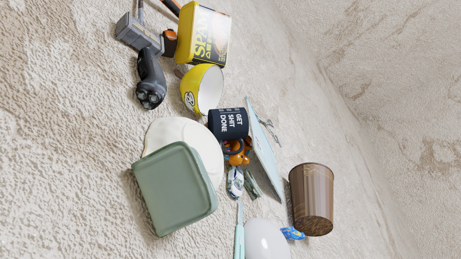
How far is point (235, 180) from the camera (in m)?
0.725
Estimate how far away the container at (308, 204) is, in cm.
92.2
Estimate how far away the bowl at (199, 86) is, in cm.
74.7
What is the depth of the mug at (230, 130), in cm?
72.3
